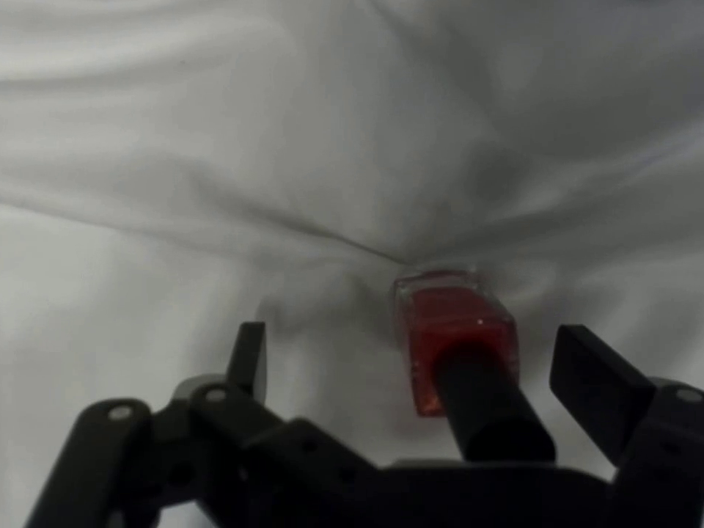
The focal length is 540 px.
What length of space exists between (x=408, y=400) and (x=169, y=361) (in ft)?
0.269

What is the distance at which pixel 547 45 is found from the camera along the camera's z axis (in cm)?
16.2

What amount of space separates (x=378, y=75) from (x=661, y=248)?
102 millimetres

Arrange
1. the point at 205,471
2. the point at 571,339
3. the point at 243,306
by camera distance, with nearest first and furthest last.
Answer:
1. the point at 205,471
2. the point at 571,339
3. the point at 243,306

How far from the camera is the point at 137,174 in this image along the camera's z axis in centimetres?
16.5

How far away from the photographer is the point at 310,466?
3.38 inches

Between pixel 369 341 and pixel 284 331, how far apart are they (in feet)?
0.092

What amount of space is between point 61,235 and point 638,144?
0.182 metres

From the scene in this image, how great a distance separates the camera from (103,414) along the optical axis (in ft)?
0.335

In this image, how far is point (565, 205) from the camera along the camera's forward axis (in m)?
0.171

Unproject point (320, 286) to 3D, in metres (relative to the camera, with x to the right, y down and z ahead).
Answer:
(-0.011, 0.007, 0.174)

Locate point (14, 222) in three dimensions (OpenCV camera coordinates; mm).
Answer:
(-110, -14, 168)

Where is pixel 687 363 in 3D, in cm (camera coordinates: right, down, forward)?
(10.7, 3.2, 18.1)

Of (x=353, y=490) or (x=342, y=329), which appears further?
(x=342, y=329)

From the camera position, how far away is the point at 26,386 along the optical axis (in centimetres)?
17.9

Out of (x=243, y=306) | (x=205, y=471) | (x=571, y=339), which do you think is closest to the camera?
(x=205, y=471)

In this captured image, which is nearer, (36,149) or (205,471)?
(205,471)

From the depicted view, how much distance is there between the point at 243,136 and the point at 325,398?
0.297 feet

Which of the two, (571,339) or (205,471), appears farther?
(571,339)

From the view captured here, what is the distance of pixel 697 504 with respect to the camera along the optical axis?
0.083 metres

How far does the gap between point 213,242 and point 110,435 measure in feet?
0.274

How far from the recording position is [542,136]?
0.548 ft

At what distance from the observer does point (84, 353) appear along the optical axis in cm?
17.7
